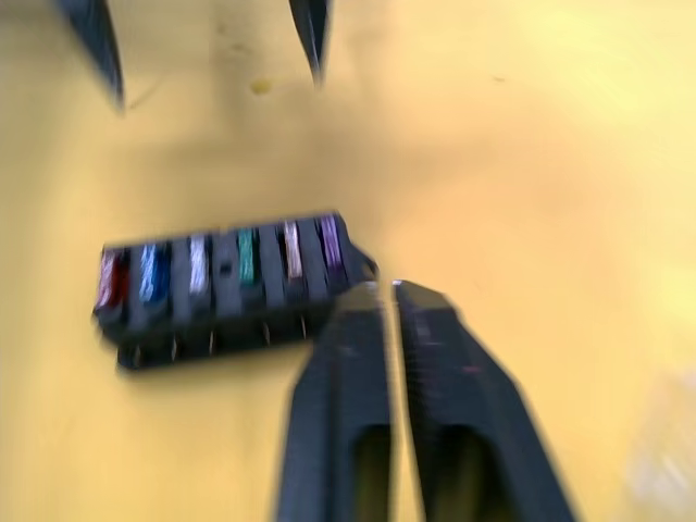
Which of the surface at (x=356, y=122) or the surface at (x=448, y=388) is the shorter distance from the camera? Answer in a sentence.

Comparing the surface at (x=356, y=122) and the surface at (x=448, y=388), the smaller distance from the camera belongs to the surface at (x=448, y=388).

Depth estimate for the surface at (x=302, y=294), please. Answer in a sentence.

The camera's distance to the surface at (x=302, y=294) comes out to 147 mm.

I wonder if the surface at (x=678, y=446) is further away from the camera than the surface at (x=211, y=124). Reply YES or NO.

NO.

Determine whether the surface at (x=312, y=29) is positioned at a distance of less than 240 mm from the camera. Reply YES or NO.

YES.

